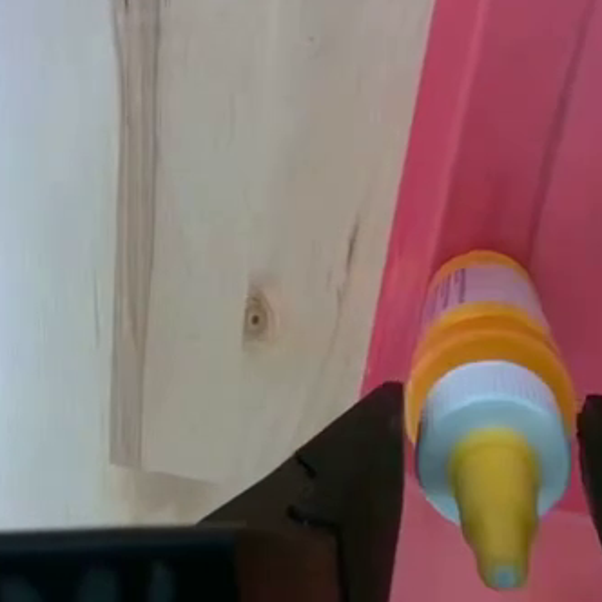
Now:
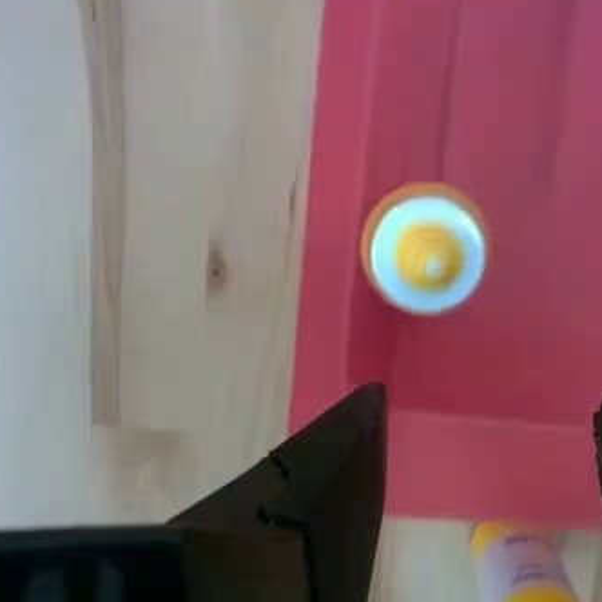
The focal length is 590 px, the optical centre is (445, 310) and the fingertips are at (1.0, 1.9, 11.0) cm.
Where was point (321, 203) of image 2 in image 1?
[400, 246]
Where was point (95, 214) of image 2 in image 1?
[119, 239]
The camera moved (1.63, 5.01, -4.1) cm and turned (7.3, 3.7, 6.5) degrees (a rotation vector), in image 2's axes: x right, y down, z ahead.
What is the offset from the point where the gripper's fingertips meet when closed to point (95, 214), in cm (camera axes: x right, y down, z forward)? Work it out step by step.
Match in image 1: (119, 239)
Lens distortion: small
Without the rotation = (119, 239) rotated by (-7.3, -3.7, -6.5) degrees = (67, 354)
Parallax in y = 354 - 214 = 140 px
Pixels from centre = 354 - 310 = 44 px
Depth = (focal length × move down - pixels from centre × move ahead) / parallax = (590 × 5.01 - 44 × (-4.1)) / 140 = (2955.9 - (-180.4)) / 140 = 3136.3 / 140 = 22.4 cm
Right of the camera ≈ -13.5 cm
Down from the camera ≈ -3.7 cm
From the fingertips = (right, down, depth) - fingertips = (-13.5, -3.7, 22.4) - (1.0, 1.9, 11.0) = (-14.5, -5.6, 11.4) cm
Between the fingers? no
